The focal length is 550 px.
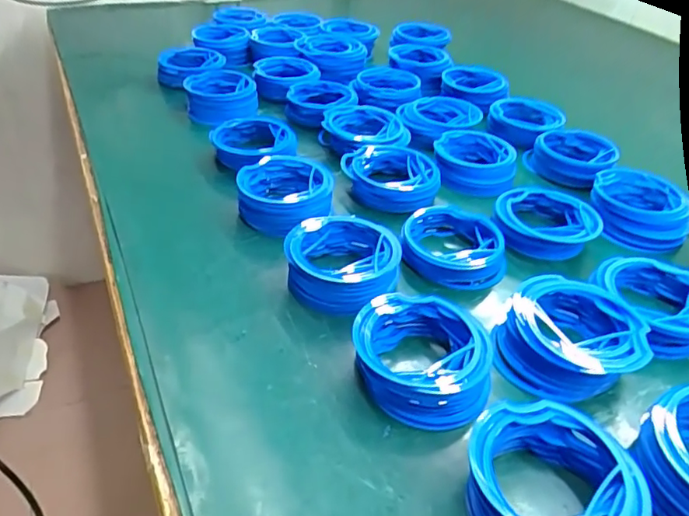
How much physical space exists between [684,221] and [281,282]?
42.9cm

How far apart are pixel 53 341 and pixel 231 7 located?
982 millimetres

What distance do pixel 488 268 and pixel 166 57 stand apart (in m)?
0.593

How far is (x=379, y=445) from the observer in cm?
37.4

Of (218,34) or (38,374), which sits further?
(38,374)

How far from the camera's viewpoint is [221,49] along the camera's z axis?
2.893ft

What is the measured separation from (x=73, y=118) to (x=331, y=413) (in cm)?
57.4

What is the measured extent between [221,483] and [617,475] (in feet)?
0.785

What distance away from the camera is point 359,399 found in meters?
0.400

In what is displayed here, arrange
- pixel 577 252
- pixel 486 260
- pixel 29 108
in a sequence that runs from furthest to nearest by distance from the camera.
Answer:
pixel 29 108, pixel 577 252, pixel 486 260

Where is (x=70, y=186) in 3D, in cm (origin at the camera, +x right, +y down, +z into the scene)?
(-70.1, -18.2, 139.7)

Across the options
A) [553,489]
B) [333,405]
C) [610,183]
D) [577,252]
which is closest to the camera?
[553,489]

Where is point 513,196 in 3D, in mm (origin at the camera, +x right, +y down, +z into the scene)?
(180, -66, 580)

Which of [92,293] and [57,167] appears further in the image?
[92,293]

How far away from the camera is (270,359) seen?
1.378ft

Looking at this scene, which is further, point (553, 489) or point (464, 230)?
point (464, 230)

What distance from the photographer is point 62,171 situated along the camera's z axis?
1.364 meters

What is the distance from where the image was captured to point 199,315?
0.455 metres

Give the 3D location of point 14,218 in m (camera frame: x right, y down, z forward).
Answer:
(-0.859, -0.102, 1.421)

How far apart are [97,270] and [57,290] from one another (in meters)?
0.128

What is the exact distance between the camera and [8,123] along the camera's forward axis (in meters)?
1.253

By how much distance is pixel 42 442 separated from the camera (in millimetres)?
1222

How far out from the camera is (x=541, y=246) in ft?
1.821
